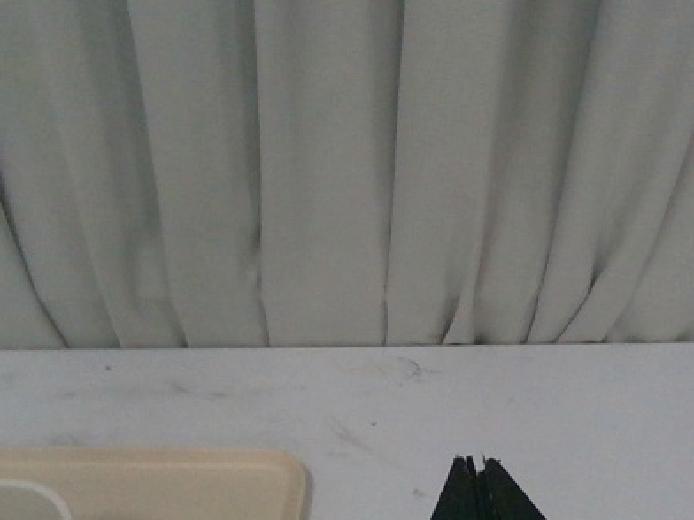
What's the camera's distance to pixel [542, 18]? 18.3 inches
What's the camera's distance to pixel [586, 287]? 22.1 inches
What's the camera's distance to pixel [404, 160]? 19.4 inches
